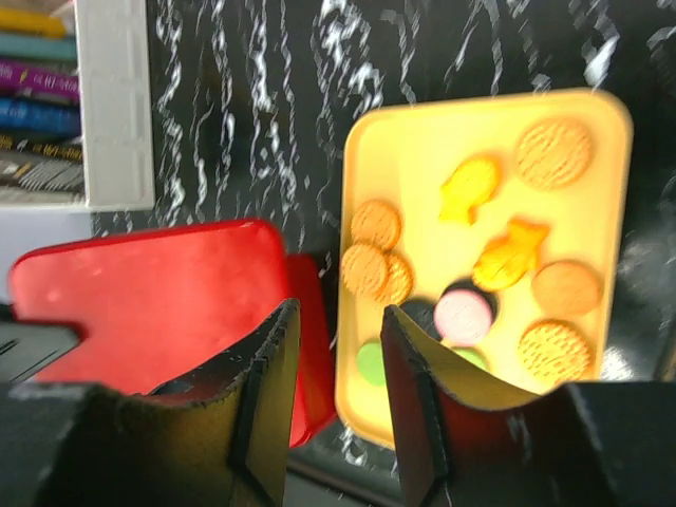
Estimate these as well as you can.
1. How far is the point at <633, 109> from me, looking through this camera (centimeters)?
About 27.4 cm.
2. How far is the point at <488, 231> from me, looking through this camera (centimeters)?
About 32.9 cm.
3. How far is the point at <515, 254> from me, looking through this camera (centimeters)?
About 30.7 cm.
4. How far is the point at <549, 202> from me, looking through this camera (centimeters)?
About 30.2 cm.
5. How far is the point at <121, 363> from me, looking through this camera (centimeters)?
About 28.0 cm.
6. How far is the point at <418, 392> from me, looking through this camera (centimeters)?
About 7.8 cm.
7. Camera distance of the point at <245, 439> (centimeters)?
Estimated at 7.4 cm.
